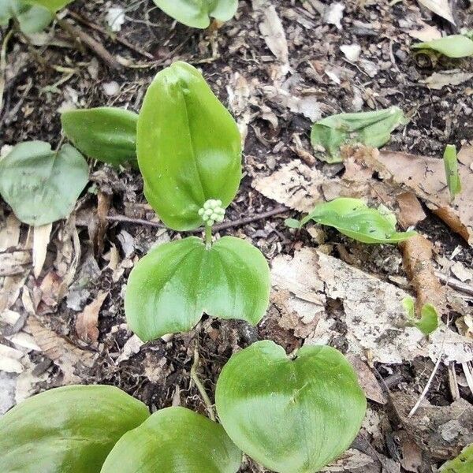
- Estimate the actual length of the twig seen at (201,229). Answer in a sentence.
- It measures roughly 6.9 centimetres.
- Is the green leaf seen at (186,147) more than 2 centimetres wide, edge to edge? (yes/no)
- yes
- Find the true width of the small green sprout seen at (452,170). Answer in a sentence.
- I'd say 0.5 centimetres.
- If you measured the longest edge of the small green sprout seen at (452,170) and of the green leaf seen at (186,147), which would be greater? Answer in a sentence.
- I think the green leaf.
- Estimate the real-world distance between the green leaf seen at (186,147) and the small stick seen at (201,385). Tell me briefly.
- ~8.3 centimetres
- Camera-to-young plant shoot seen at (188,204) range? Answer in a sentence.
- I'd estimate 26.8 centimetres.
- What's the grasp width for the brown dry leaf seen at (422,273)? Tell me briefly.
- About 1.0 centimetres.
